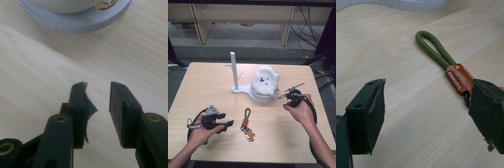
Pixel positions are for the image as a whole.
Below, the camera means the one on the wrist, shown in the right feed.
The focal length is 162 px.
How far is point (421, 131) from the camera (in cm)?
13.8
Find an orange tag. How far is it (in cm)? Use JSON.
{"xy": [459, 77], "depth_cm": 16.8}
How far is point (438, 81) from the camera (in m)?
0.174
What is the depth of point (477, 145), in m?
0.140
